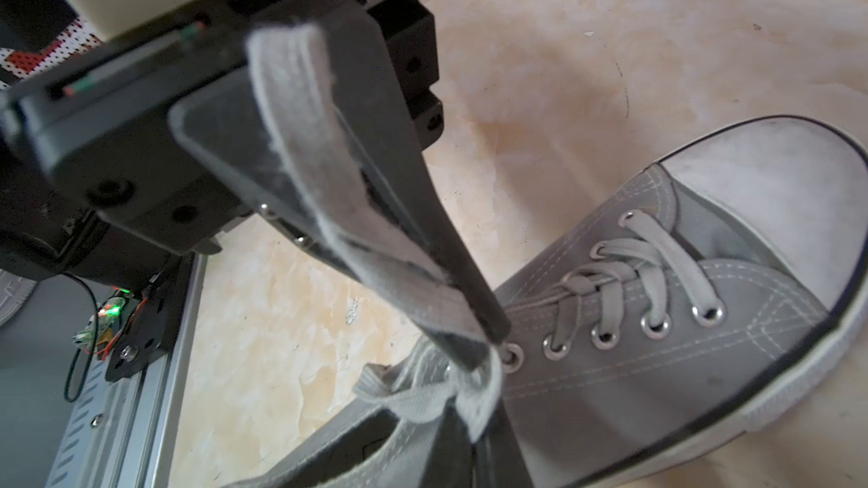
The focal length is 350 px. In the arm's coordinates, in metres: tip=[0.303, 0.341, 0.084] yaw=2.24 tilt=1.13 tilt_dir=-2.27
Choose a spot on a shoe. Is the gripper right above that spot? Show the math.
Shoe: at (688, 311)
Going straight down, the gripper lands at: (537, 450)
Offset right in the image ≈ 0.063 m
Offset up in the image ≈ 0.030 m
Image right, in the arm's axes = (cos(yaw), sin(yaw)) = (cos(2.24), sin(2.24)) = (-0.620, 0.784)
Image up, in the arm's axes = (-sin(yaw), cos(yaw)) = (-0.784, -0.620)
Move = offset right × image right + offset up × image up = 0.063 × (-0.620, 0.784) + 0.030 × (-0.784, -0.620) = (-0.063, 0.031) m
Target = tip + move = (0.303, 0.341) + (-0.063, 0.031) = (0.240, 0.372) m
Distance to move = √((-0.063)² + 0.031²) = 0.070 m
Lined up (within 0.02 m)? 0.070 ≥ 0.02, so no
